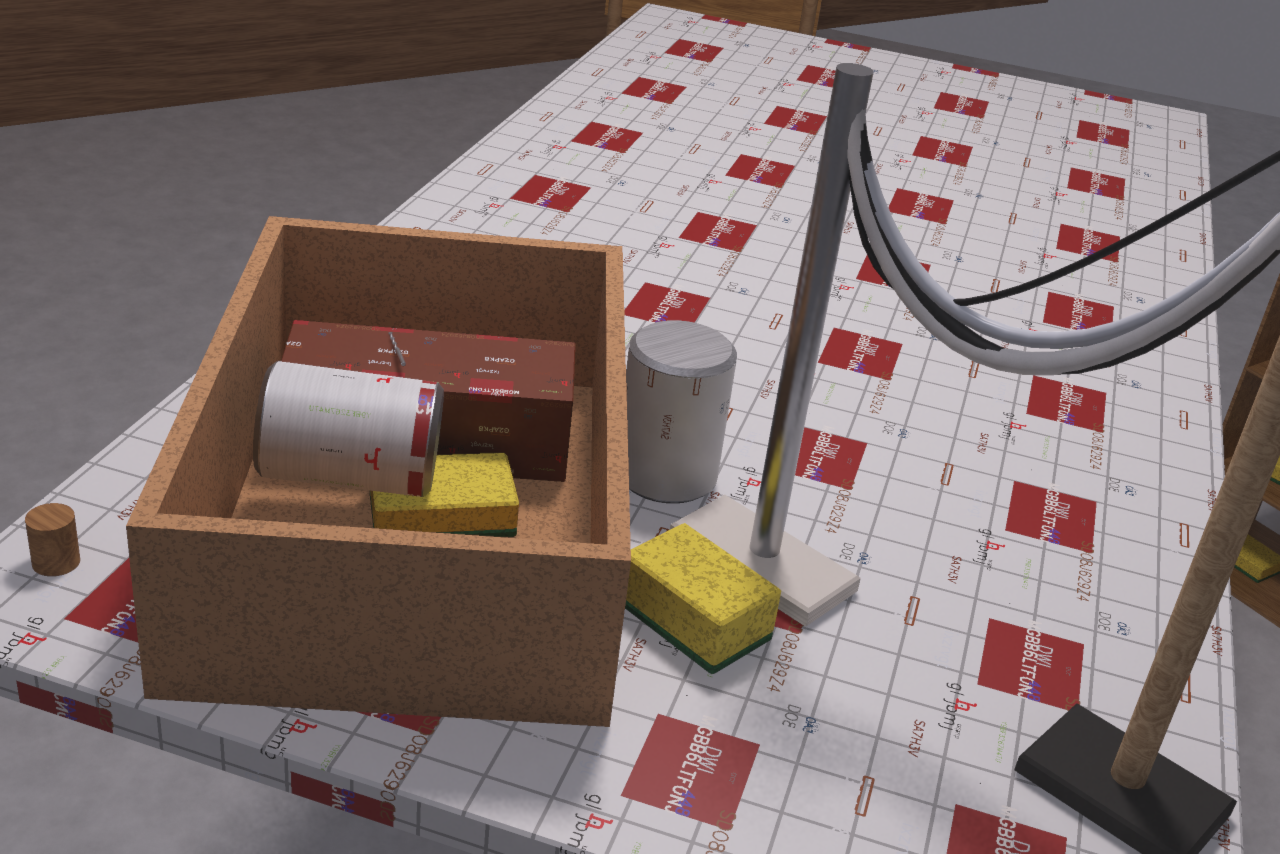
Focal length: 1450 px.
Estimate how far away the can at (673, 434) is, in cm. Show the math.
True size ≈ 12.6 cm
Edges: (666, 502), (686, 321)
Size in pixels = √((686 - 666)² + (502 - 321)²) = 182 px
Depth = focal length × true size / size in pixels = 1450 × 12.6 / 182 = 100.4 cm
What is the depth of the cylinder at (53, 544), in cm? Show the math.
True size ≈ 4.4 cm
Edges: (48, 504), (57, 575)
Size in pixels = √((57 - 48)² + (575 - 504)²) = 72 px
Depth = focal length × true size / size in pixels = 1450 × 4.4 / 72 = 88.6 cm
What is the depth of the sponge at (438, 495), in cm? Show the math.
True size ≈ 9.4 cm
Edges: (370, 495), (516, 495)
Size in pixels = 516 - 370 = 146 px
Depth = focal length × true size / size in pixels = 1450 × 9.4 / 146 = 93.4 cm
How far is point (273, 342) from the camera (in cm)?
105.1
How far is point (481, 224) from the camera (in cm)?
136.9
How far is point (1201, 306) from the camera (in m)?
0.688
